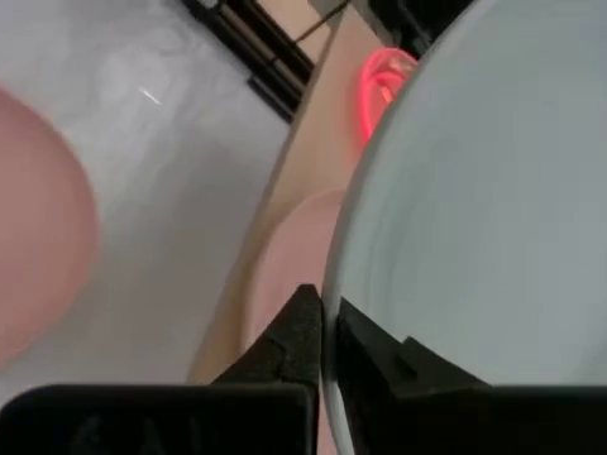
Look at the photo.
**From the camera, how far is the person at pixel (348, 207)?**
I can't find the person in this picture.

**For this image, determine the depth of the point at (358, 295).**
around 4.4 inches

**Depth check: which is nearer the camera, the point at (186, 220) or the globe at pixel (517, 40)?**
I can't find the globe in this picture.

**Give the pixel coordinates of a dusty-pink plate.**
(295, 258)

